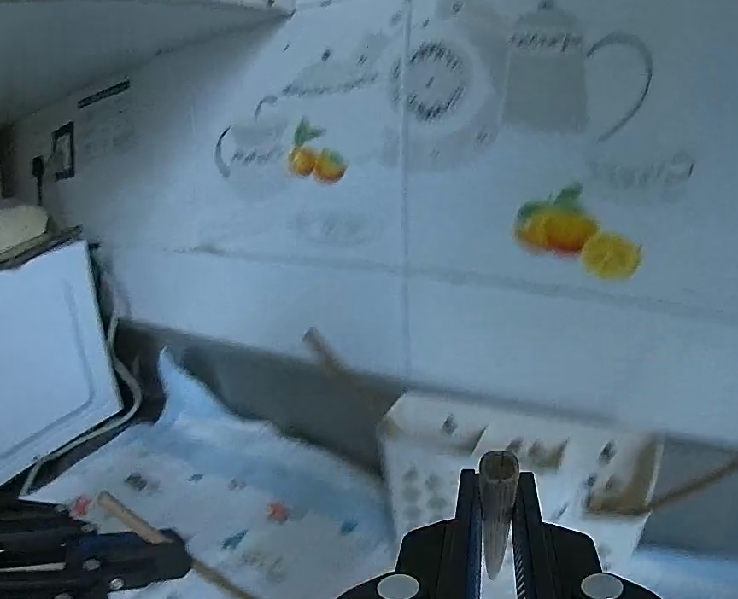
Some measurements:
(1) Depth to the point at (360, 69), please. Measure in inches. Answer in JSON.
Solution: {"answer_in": 16.9}
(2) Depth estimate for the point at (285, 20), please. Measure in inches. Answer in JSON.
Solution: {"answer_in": 17.9}
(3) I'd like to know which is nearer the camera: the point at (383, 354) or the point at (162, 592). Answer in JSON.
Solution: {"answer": "point at (162, 592)"}
